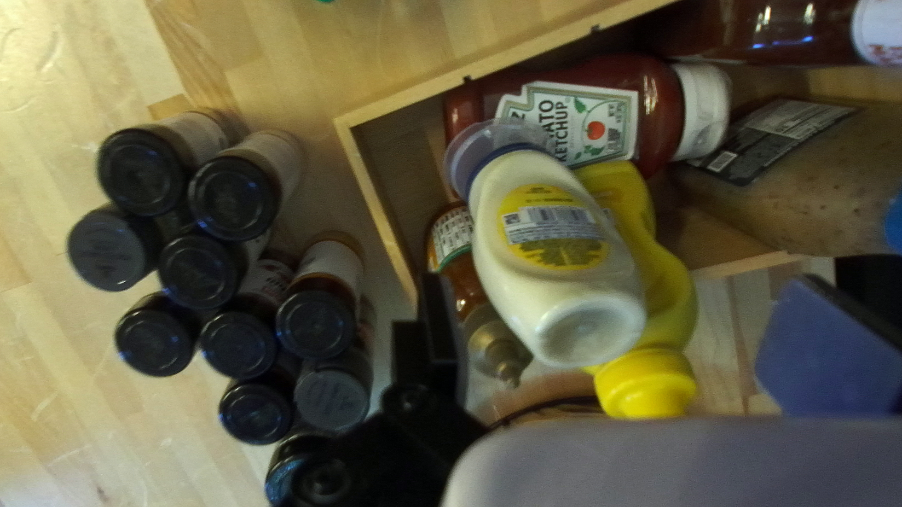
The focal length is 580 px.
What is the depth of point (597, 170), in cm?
31.5
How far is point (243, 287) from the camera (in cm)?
34.0
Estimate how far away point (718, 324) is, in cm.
42.5
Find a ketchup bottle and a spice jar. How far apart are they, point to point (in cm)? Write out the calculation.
Ketchup bottle: pixel (626, 107), depth ≈ 30.6 cm
Spice jar: pixel (317, 312), depth ≈ 31.2 cm
Offset across the image ≈ 19.8 cm
Depth offset = 31.2 - 30.6 = 0.6 cm
Straight-line distance = √(offset across the image² + depth offset²) = √(19.8² + 0.6²) = 19.8 cm
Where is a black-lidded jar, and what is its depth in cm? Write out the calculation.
Location: (156, 331)
Opposite edges: (122, 317), (192, 356)
Apparent size = √((192 - 122)² + (356 - 317)²) = 80 px
Physical size ≈ 4.4 cm
Depth = focal length · physical size / apparent size = 580 · 4.4 / 80 = 31.9 cm
